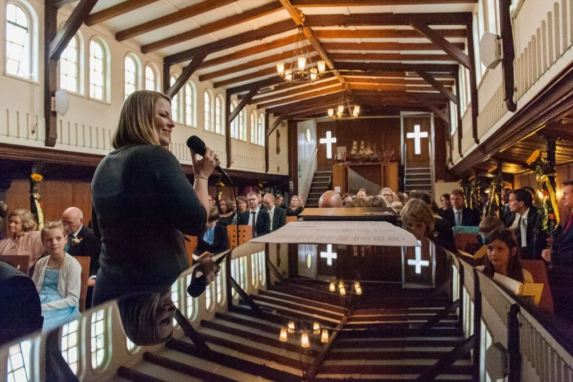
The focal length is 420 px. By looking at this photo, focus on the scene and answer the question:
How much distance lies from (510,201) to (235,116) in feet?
33.2

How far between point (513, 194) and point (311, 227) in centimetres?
436

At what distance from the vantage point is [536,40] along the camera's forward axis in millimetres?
4633

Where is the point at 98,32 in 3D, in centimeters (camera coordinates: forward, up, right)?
(884, 329, -391)

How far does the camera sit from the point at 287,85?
14.4 m

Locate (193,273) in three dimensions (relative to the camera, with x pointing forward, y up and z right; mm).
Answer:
(1166, -227, -256)

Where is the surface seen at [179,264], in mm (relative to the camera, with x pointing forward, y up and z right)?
(1347, -232, -340)

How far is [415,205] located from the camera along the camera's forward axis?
2854mm

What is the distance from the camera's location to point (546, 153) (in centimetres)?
542

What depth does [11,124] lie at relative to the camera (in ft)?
23.2

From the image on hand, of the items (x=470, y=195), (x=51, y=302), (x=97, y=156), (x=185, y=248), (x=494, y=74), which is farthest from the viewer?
(x=470, y=195)

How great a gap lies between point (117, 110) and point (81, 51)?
1383 mm

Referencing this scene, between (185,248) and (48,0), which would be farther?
(48,0)

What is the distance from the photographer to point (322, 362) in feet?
1.63

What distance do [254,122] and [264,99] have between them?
138cm

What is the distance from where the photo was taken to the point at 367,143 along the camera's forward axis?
64.2 ft

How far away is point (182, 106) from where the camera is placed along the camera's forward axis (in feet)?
39.0

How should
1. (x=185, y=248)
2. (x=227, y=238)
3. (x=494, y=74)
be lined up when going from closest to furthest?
(x=185, y=248) < (x=227, y=238) < (x=494, y=74)

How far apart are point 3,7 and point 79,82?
6.10ft

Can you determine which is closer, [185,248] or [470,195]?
[185,248]

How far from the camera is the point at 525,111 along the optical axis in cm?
492

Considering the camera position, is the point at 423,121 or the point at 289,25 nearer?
the point at 289,25

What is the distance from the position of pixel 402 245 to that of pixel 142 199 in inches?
31.6
